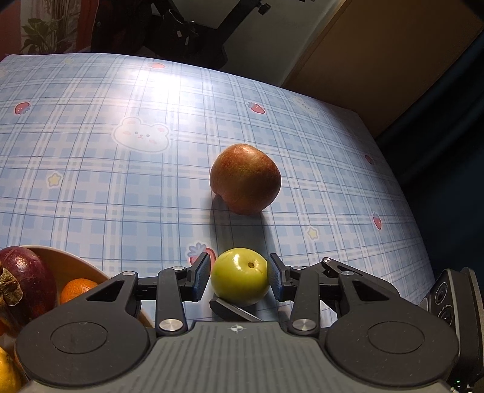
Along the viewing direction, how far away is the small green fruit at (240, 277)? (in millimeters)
The small green fruit at (240, 277) sits about 144 millimeters away.
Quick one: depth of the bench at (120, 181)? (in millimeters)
Around 192 millimeters.
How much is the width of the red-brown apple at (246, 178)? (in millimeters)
Best guess: 63 millimeters.
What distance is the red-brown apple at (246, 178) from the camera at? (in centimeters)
Somewhere near 18.5 centimeters.
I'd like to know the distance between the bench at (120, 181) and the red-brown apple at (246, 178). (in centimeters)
Best guess: 11.7 centimeters.
